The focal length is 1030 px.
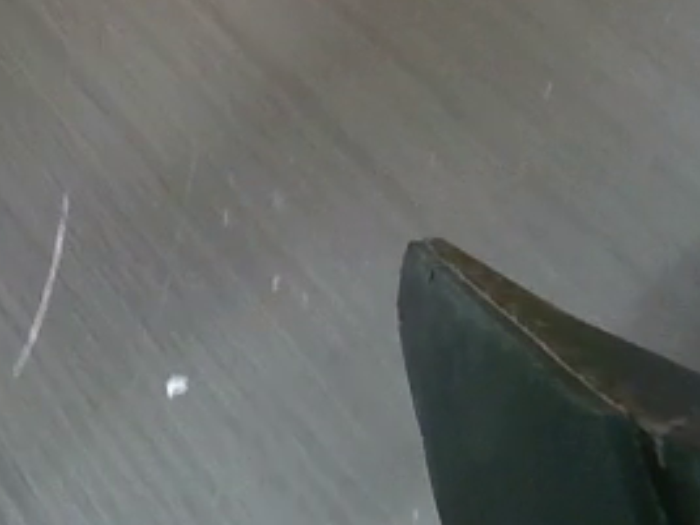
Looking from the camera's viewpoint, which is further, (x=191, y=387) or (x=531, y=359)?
(x=191, y=387)

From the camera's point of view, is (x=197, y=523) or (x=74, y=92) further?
(x=74, y=92)

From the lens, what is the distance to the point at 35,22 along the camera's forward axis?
0.46 meters

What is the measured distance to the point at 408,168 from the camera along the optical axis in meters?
0.42

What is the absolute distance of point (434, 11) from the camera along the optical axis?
43.0 cm

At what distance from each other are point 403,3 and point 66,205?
0.17 meters

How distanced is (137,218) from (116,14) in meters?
0.10

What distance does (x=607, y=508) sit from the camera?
0.295 feet

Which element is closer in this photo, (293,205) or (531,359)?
(531,359)

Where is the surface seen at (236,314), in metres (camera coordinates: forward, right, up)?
(0.418, -0.046, -0.021)

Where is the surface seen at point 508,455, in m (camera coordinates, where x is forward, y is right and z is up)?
(0.112, 0.015, -0.019)

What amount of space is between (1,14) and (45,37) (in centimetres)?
2.9

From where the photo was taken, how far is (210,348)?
0.42 m

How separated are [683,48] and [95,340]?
258mm

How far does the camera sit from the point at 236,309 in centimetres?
41.8

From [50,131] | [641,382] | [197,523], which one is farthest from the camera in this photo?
[50,131]

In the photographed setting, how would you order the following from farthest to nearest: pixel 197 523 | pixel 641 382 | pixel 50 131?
pixel 50 131 → pixel 197 523 → pixel 641 382

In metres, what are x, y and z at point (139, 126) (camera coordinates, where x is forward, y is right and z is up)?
(0.440, -0.092, 0.059)

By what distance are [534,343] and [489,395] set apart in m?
0.01

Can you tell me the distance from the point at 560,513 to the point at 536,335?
0.02 meters

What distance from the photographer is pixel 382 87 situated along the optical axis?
1.400 ft

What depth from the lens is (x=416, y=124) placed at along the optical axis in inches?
16.59

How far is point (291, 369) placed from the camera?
410mm
